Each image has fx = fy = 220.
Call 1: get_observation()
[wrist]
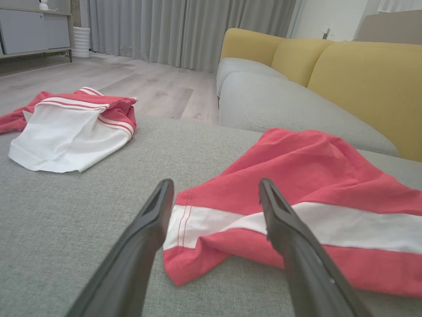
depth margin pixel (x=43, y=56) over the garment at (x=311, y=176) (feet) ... 7.7
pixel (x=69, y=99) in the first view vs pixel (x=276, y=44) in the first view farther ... pixel (x=276, y=44) in the first view
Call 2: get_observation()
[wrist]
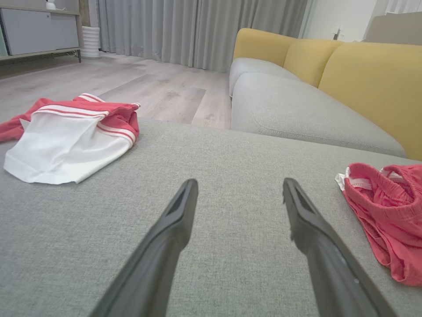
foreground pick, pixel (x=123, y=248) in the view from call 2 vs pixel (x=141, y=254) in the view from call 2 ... pixel (x=141, y=254) in the view from call 2
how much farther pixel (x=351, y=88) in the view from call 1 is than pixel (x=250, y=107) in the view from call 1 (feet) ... 1.0
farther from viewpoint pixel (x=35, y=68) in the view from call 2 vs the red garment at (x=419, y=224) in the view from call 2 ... pixel (x=35, y=68) in the view from call 2
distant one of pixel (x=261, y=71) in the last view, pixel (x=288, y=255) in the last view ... pixel (x=261, y=71) in the last view
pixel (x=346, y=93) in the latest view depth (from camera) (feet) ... 3.7
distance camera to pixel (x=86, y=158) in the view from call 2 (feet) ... 1.0
